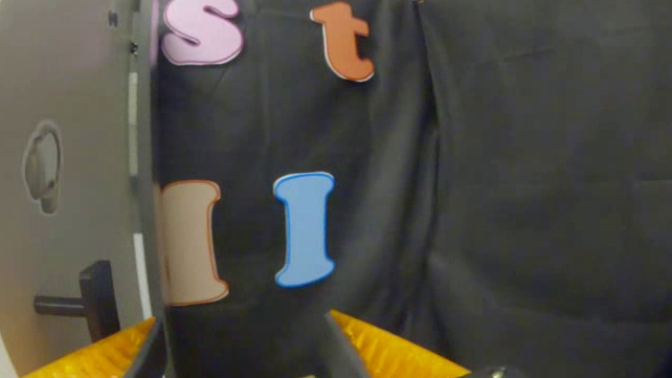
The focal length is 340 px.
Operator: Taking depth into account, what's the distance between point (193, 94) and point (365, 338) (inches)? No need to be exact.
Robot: 27 inches.
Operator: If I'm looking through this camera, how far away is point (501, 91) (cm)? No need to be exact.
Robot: 84 centimeters.
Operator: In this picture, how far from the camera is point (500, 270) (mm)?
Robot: 838 millimeters.
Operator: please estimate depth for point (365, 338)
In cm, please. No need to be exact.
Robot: 13 centimeters.
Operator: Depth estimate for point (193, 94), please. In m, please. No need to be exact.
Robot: 0.66 meters.
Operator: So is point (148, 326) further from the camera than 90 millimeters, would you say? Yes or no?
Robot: Yes.
